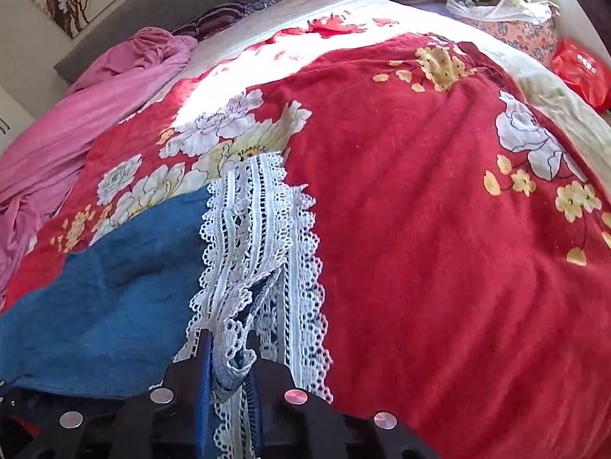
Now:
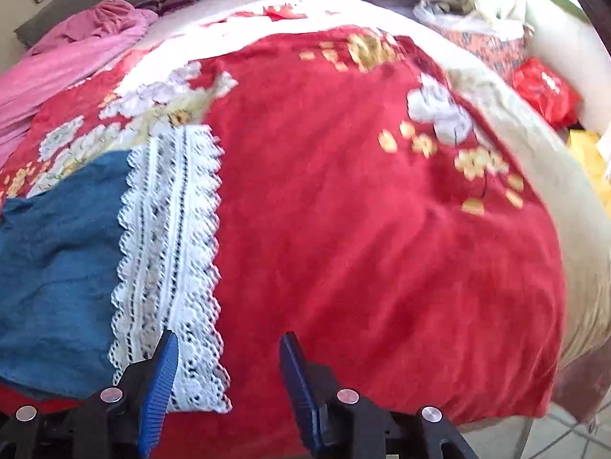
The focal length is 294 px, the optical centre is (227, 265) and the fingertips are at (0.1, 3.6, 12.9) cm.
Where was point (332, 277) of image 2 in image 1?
[454, 359]
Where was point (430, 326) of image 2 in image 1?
[540, 401]
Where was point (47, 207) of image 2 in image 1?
[114, 249]
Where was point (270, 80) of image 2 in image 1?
[347, 109]
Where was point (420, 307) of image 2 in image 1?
[534, 383]
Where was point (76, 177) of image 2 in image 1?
[145, 216]
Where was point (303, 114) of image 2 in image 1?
[397, 153]
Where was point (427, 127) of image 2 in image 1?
[522, 160]
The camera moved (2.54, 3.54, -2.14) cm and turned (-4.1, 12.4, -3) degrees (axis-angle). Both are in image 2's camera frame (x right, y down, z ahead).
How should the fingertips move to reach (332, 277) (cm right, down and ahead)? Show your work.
Same point in image 1: (454, 359)
Lens distortion: too large to triangulate
Depth ≈ 14.8 cm
Right of the camera ≈ 5.5 cm
Down from the camera ≈ 0.6 cm
Offset = (right, down, depth) − fingertips = (5.5, 0.6, 14.8) − (0.1, 3.6, 12.9) = (5.4, -3.0, 1.9) cm
Is that point where the fingertips would close? no
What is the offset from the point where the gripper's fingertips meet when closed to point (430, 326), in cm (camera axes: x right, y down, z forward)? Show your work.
Same point in image 1: (540, 401)
Lens distortion: too large to triangulate
Depth ≈ 12.1 cm
Right of the camera ≈ 10.3 cm
Down from the camera ≈ 3.1 cm
Offset = (right, down, depth) − fingertips = (10.3, 3.1, 12.1) − (0.1, 3.6, 12.9) = (10.2, -0.5, -0.8) cm
Is that point where the fingertips would close? no
